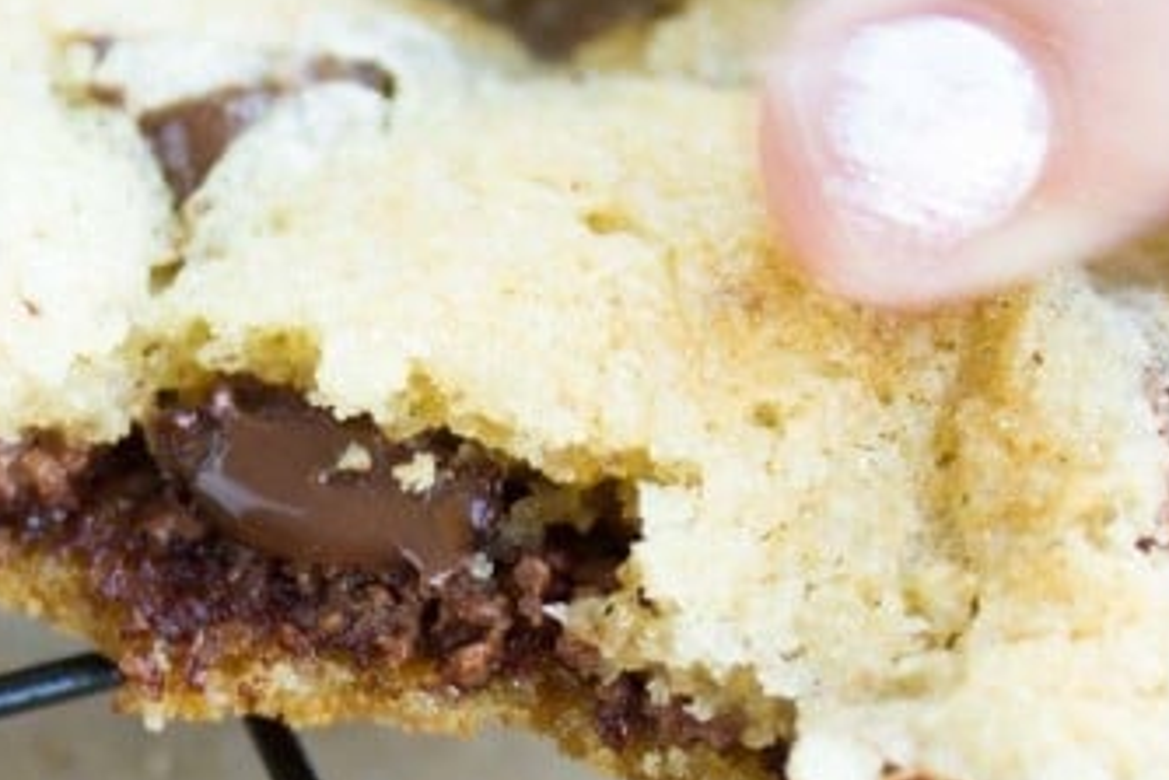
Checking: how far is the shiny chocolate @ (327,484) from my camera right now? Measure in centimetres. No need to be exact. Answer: Approx. 18 centimetres.
